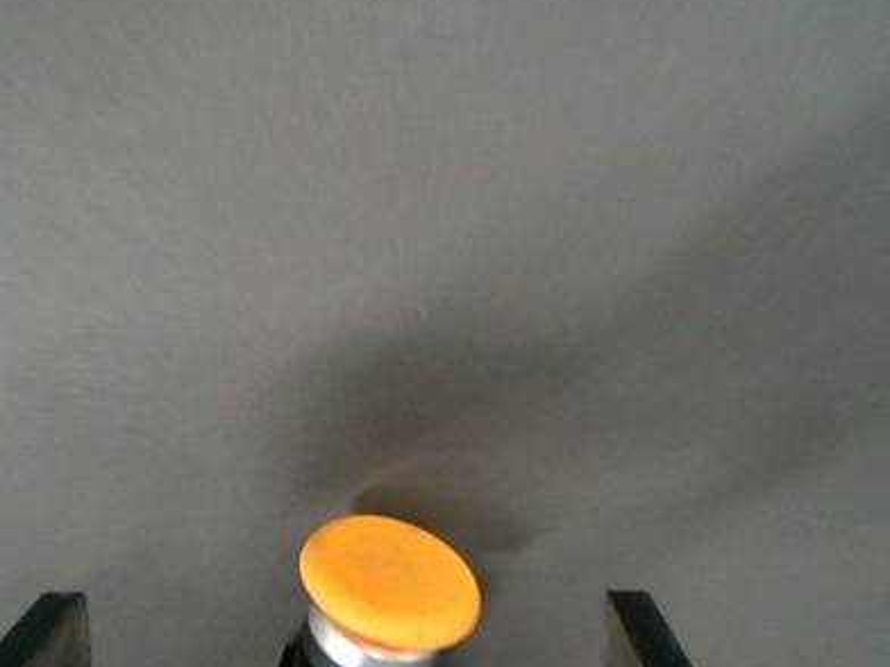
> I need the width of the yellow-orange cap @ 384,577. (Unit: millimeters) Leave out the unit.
37
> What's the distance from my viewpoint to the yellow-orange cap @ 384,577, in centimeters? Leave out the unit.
18.1
